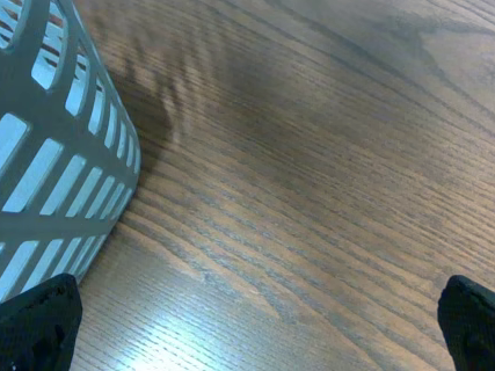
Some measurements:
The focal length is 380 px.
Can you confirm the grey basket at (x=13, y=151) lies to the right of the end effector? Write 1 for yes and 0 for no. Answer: 0
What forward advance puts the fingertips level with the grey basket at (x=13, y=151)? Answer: 19 mm
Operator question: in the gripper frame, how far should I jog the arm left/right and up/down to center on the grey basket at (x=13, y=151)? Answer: left by 64 mm, up by 32 mm
